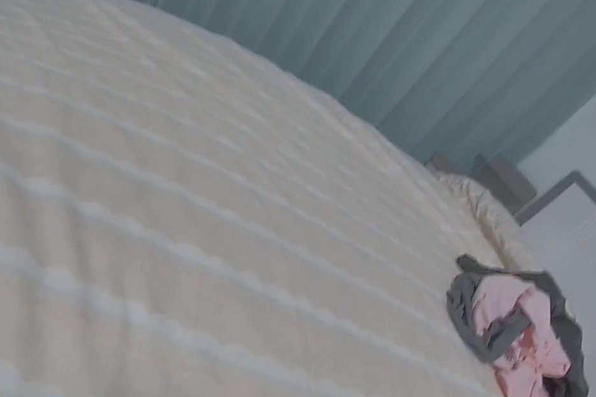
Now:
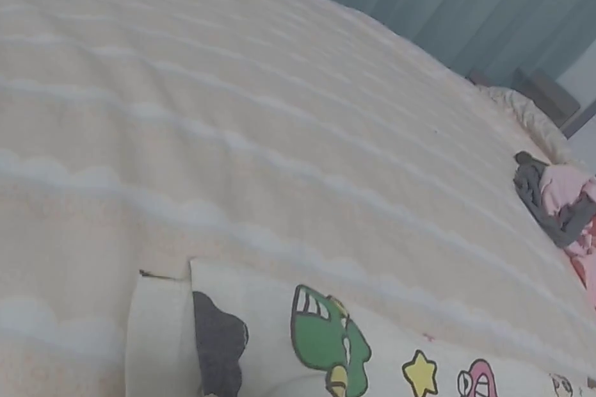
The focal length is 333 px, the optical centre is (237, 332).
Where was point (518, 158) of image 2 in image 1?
[460, 262]
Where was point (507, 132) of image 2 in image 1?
[455, 229]
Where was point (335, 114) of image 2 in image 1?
[257, 258]
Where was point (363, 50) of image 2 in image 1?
[317, 155]
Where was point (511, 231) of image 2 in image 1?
[428, 364]
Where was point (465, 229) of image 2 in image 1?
[369, 380]
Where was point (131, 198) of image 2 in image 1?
out of view
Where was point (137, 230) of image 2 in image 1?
out of view
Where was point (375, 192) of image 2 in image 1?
[273, 359]
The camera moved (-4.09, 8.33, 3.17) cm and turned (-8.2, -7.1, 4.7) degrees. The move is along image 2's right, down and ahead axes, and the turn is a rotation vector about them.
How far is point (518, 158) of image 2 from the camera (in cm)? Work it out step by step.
Match in image 1: (460, 262)
Lens distortion: too large to triangulate
Estimated depth: about 50.4 cm
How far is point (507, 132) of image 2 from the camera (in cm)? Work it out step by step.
Match in image 1: (455, 229)
Lens distortion: too large to triangulate
Estimated depth: about 61.7 cm
